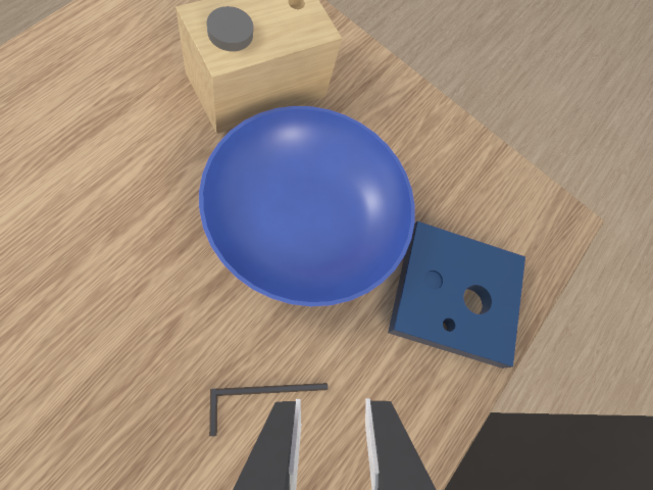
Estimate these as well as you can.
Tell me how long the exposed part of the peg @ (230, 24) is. 0.3 inches.
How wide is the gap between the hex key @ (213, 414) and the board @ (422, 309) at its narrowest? 2.5 inches.
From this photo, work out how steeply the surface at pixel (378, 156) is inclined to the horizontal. 57 degrees.
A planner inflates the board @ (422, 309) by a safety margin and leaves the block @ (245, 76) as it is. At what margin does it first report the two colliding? 5.7 inches.
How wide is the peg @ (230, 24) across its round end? 1.3 inches.
